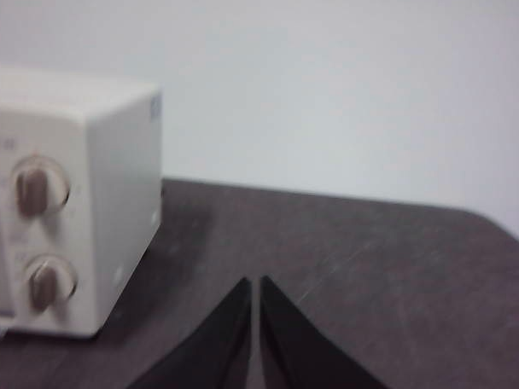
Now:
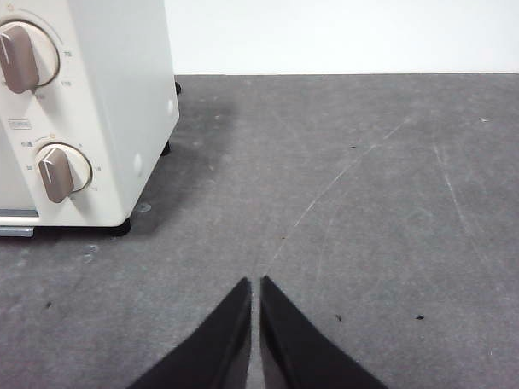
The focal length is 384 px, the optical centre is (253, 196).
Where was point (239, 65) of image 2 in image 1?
[220, 175]
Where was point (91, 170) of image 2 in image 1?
[76, 282]
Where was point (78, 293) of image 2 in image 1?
out of view
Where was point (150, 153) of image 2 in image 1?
[130, 263]
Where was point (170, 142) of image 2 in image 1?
[148, 249]
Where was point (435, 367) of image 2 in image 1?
out of view
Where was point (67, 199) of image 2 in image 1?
[47, 307]
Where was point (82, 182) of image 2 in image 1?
[64, 293]
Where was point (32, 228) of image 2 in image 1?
[4, 329]
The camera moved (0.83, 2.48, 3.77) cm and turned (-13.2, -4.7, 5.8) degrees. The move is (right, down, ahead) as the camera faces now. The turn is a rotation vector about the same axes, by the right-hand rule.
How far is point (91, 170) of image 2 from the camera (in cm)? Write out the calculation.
Match in image 1: (76, 282)
Lens distortion: small
With the camera's turn undone = (76, 282) rotated by (13.2, 4.7, -5.8) degrees = (122, 206)
Shift in y = 206 − 170 = 36 px
Pixels from centre = 206 − 196 = 10 px
Depth = (focal length × move down − pixels from centre × move ahead) / shift = (384 × 2.48 − 10 × 3.77) / 36 = (952.32 − 37.7) / 36 = 914.62 / 36 = 25.4 cm
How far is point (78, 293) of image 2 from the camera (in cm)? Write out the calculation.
Match in image 1: out of view, so can't triangulate
Depth ≈ 27.3 cm
